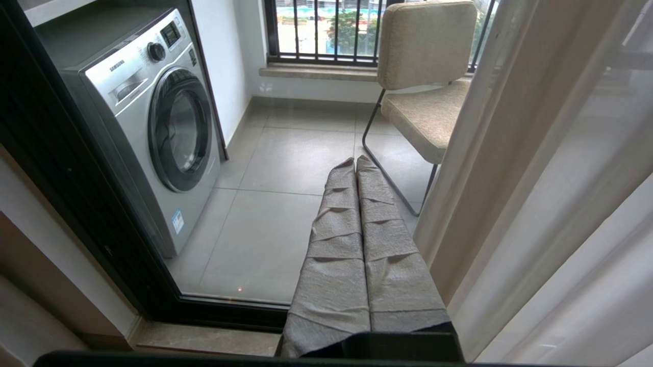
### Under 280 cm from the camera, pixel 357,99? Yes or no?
yes

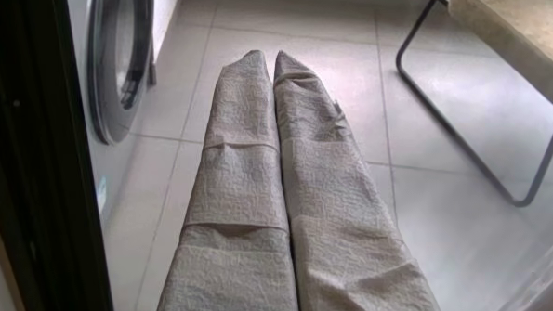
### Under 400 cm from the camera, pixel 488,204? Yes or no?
yes

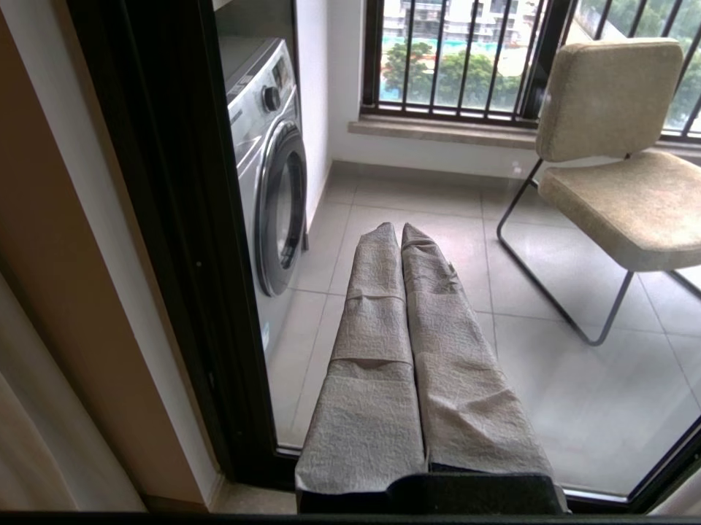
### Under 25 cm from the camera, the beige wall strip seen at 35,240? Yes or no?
no

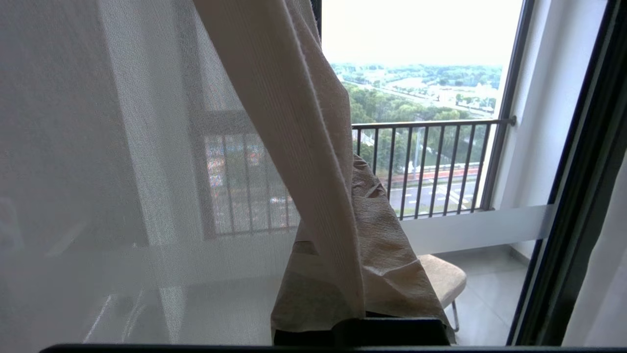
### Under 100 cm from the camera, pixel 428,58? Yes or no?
no

